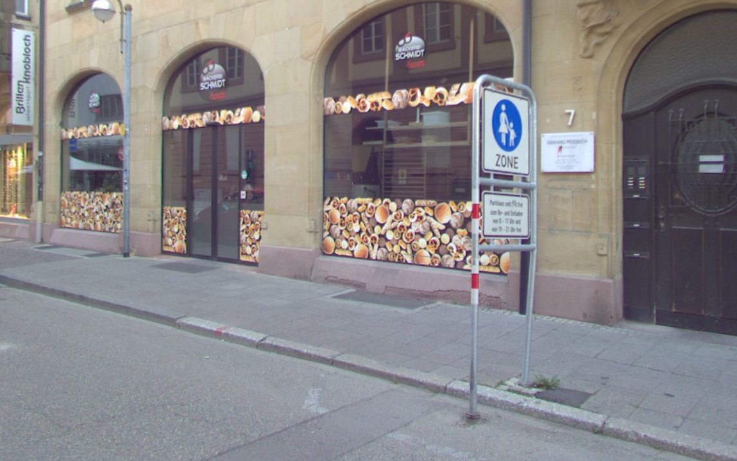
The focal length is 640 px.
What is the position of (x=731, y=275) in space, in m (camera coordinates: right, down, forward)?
(3.35, 0.39, 6.20)

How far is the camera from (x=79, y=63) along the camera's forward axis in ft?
43.1

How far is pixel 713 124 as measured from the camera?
20.3 ft

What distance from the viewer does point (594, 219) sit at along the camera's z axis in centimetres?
663

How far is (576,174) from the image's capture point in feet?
22.0

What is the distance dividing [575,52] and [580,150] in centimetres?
99

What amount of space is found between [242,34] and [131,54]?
10.4 ft

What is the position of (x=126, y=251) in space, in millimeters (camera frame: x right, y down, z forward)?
(-4503, 370, 11734)

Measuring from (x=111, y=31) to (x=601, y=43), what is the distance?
9657 millimetres

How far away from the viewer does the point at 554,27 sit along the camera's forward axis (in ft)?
21.9

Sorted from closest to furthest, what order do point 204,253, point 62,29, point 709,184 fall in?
point 709,184
point 204,253
point 62,29

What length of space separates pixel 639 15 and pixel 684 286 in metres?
2.59

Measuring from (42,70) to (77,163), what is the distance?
223cm

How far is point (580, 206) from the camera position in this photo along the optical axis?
6.72 meters

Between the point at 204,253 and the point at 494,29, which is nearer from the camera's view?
the point at 494,29

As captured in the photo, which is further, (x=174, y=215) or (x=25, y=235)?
(x=25, y=235)

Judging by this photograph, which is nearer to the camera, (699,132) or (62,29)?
(699,132)

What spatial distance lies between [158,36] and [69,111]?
4456 millimetres

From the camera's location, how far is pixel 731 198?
244 inches

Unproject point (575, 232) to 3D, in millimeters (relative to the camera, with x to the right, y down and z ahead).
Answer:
(2117, 1, 6740)

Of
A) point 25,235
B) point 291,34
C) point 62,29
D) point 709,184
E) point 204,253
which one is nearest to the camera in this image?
point 709,184

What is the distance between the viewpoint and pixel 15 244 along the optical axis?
48.2ft

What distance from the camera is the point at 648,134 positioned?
6533mm
